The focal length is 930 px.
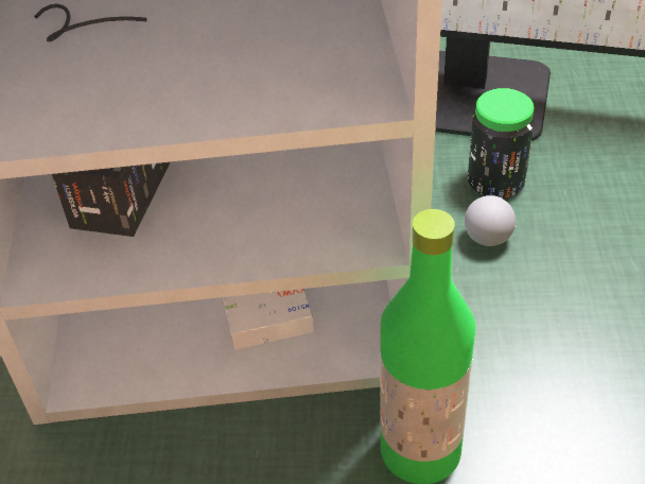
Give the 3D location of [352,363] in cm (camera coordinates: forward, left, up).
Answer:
(93.6, -3.0, -12.2)

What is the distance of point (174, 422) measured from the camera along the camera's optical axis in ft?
3.005

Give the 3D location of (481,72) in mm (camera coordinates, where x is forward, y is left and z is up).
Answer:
(1227, -210, 224)

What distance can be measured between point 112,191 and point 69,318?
241 mm

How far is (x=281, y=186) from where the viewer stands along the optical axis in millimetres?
884

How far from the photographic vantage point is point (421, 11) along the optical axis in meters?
0.623

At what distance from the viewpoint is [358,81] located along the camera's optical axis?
72.7cm

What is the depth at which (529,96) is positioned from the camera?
48.41 inches

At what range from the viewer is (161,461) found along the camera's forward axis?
2.911 ft

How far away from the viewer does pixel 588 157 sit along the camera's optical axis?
3.793ft

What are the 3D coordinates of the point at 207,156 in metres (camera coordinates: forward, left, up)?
(0.696, 0.087, 0.064)

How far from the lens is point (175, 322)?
982 millimetres

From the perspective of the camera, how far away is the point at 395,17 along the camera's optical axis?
2.396 feet

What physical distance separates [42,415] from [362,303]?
34.3 cm
